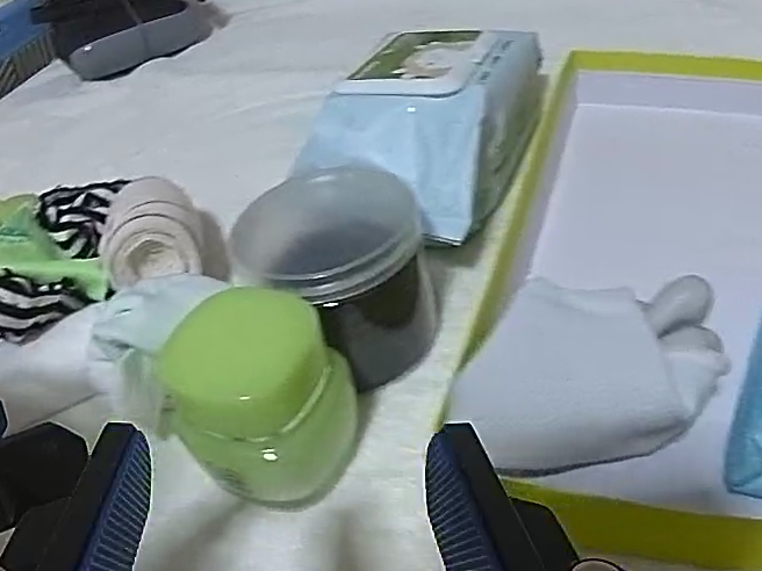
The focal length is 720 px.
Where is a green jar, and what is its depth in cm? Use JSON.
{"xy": [263, 398], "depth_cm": 20.0}
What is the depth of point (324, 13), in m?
0.612
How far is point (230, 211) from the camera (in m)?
0.389
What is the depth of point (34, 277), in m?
0.311
